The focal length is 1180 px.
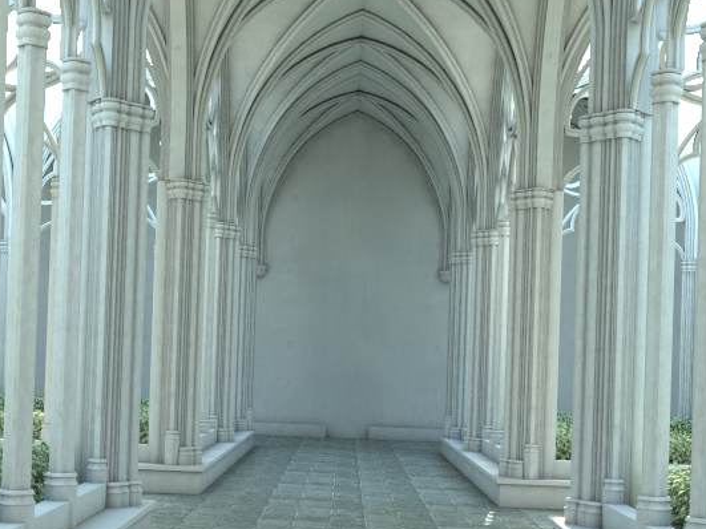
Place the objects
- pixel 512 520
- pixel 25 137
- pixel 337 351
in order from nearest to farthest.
pixel 25 137 < pixel 512 520 < pixel 337 351

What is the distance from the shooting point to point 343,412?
2790 cm

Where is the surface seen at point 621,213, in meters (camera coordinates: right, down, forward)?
(2.36, -0.44, 10.63)

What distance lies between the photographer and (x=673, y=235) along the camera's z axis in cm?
926

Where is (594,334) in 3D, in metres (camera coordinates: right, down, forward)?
(2.16, 0.63, 10.73)

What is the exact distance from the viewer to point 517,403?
15250 mm

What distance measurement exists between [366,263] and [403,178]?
2207 mm

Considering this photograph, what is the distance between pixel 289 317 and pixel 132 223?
57.0ft

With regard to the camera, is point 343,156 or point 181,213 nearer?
point 181,213

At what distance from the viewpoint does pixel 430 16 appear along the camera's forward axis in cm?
1911

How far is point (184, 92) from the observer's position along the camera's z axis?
606 inches

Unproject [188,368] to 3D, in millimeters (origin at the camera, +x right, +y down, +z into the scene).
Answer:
(-2155, 1362, 15258)

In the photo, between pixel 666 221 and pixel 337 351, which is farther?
pixel 337 351

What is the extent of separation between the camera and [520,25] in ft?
50.4

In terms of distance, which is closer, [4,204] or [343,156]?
[4,204]

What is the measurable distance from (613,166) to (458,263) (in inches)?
506

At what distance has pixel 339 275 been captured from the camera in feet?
92.5

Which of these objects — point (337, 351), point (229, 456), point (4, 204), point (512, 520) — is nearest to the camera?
point (512, 520)

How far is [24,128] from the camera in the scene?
26.0ft

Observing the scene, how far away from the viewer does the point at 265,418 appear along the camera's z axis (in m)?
27.9

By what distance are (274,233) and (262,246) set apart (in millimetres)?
449

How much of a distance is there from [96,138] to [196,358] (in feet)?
16.9

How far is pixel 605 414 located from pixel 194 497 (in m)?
5.99
